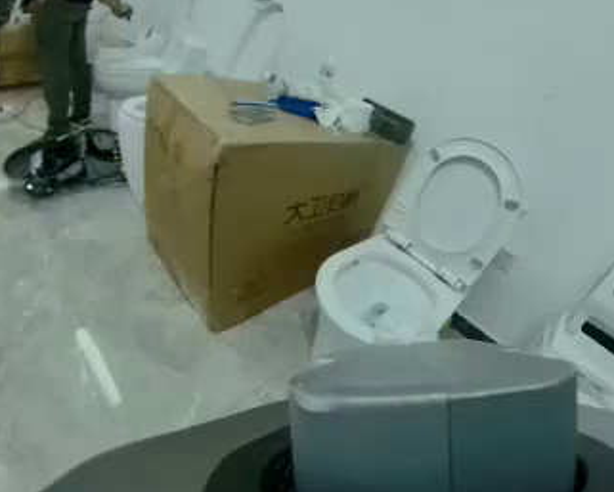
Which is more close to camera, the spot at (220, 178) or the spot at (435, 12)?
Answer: Closer: the spot at (220, 178)
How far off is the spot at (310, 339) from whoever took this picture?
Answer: Looks like 106.2 cm.
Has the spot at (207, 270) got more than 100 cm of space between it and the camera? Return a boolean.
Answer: False
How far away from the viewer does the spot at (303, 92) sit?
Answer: Around 104.0 cm.
